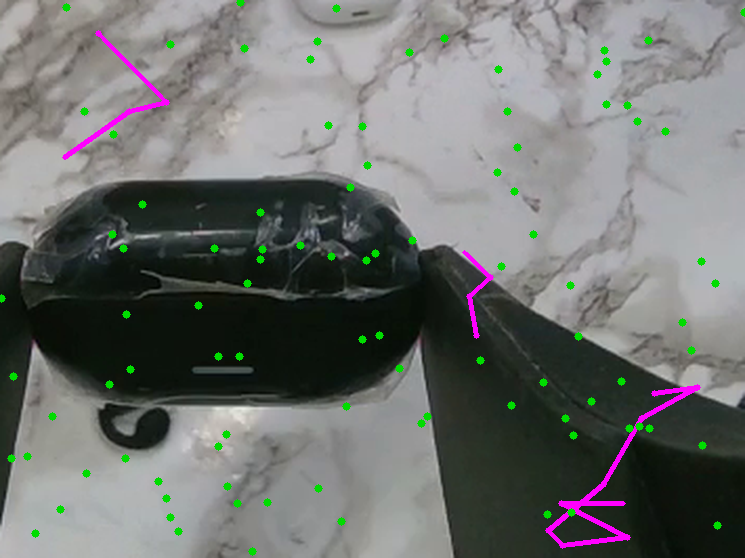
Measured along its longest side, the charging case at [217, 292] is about 63 mm.
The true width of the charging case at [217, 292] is 37 mm.
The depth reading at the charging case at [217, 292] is 130 mm.
